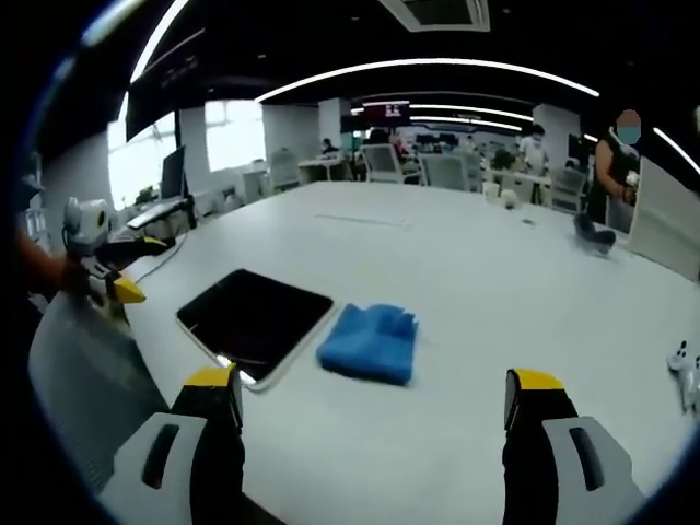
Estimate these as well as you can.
For my depth test, please say which of point 384,186 and point 282,129 is the farther object. Tell me briefly. point 282,129
What's the spatial distance between point 516,167 and point 553,182? Tell me briefly. About 0.75 m.
Give me the depth of point 304,352. Tell me briefly. Approximately 0.23 m.
